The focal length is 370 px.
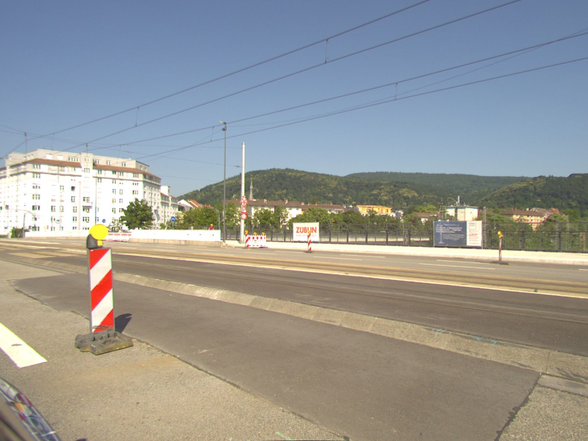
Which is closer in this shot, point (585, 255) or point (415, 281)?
point (415, 281)

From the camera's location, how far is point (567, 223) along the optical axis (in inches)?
853

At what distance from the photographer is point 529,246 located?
2299 cm

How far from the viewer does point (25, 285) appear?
31.8 ft

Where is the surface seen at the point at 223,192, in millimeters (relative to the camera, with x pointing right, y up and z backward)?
(-7194, 2807, -38054)

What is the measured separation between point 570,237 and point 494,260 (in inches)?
242

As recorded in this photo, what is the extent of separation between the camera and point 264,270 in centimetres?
1093

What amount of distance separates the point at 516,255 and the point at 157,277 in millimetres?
19516

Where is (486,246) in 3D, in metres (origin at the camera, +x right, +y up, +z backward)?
(13.33, -1.71, -24.88)

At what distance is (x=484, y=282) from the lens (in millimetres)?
8517

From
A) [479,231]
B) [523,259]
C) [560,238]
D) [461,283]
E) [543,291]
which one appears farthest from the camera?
[479,231]

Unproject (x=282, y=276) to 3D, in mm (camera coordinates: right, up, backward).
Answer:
(-296, -1435, -9620)

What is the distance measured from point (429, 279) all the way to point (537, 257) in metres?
13.9

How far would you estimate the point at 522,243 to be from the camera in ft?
76.2

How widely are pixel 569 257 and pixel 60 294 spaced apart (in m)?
22.0

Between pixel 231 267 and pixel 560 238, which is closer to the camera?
pixel 231 267

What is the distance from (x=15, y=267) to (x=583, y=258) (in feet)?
84.1

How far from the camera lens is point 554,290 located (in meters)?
7.34

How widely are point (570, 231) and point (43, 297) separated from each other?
2570 cm

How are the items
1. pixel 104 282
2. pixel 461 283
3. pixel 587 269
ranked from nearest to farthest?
pixel 461 283
pixel 104 282
pixel 587 269

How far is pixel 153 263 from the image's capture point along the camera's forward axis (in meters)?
13.8

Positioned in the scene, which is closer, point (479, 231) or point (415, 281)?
point (415, 281)

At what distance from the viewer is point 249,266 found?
12.1 m
